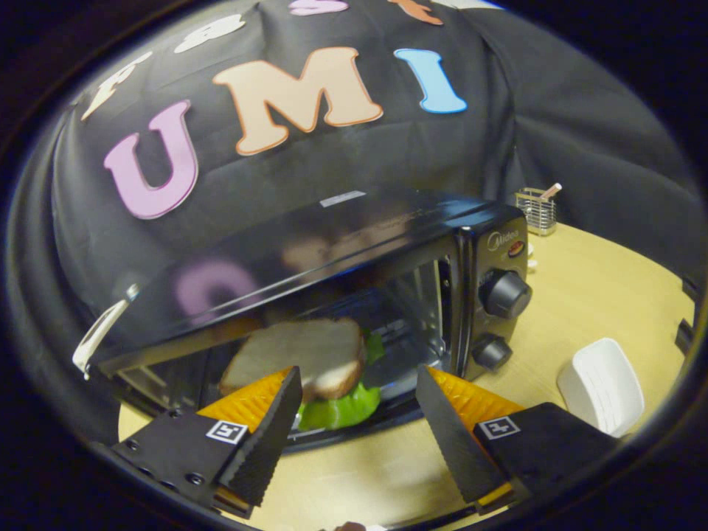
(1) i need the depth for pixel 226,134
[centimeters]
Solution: About 41.9 cm.
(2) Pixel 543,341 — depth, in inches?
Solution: Its depth is about 8.3 in.
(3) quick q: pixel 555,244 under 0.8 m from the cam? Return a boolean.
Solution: True
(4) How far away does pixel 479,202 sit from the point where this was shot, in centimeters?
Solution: I'd say 14.6 cm.
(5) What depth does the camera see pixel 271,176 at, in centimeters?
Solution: Pixel 271,176 sits about 49.9 cm away.
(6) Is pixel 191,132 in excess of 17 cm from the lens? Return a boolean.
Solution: True
